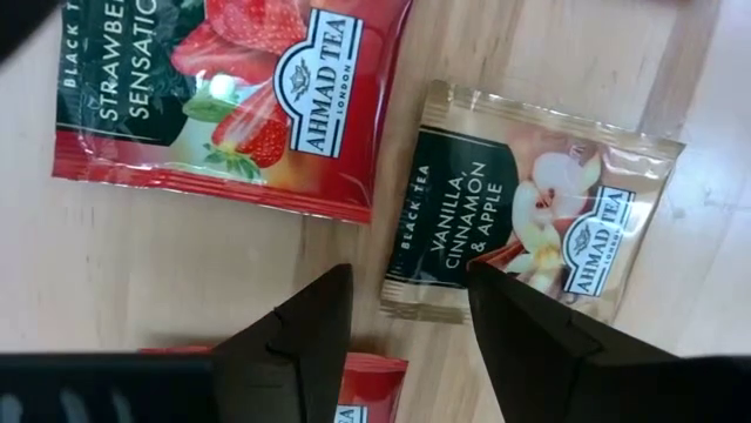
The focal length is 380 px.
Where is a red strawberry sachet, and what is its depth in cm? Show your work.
Position in the image: (223, 105)
Edge pixels: (62, 63), (384, 111)
Span in the image = sqrt((384 - 62)^2 + (111 - 63)^2) = 326 px
Actual span: about 7.3 cm
Distance from the camera = focal length * actual span / span in the image = 380 * 7.3 / 326 = 8.5 cm
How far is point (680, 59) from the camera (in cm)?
11.2
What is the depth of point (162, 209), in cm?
9.9
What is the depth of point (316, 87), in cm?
9.2
